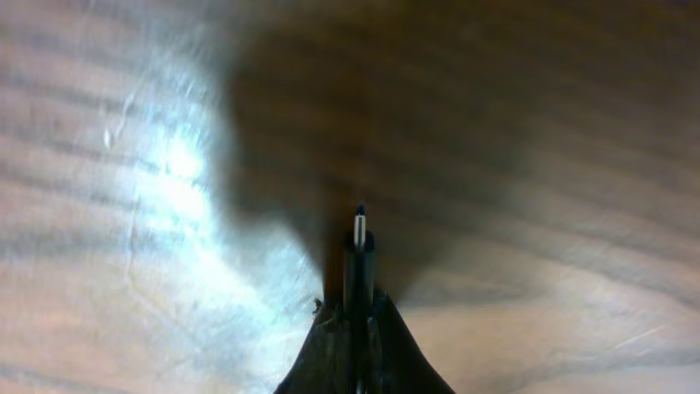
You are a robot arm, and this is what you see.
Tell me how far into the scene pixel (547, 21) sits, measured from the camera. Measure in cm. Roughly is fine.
6cm
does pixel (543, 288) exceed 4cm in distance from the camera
Yes
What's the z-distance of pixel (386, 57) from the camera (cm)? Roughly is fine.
7cm
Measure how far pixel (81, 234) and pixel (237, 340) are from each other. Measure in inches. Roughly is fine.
2in
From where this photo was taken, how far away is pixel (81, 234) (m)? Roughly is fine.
0.08m
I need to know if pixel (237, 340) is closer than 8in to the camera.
Yes
